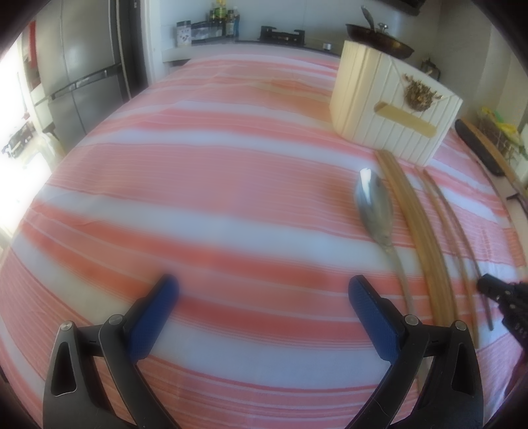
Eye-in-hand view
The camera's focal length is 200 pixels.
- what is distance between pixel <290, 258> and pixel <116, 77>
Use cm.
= 90.2
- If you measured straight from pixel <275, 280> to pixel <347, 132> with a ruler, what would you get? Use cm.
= 20.0
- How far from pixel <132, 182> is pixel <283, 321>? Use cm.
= 17.1
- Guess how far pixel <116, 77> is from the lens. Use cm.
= 49.3
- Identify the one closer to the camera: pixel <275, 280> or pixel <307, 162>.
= pixel <275, 280>
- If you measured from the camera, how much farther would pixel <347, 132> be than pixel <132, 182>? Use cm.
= 5.9
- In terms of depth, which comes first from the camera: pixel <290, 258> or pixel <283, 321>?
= pixel <283, 321>
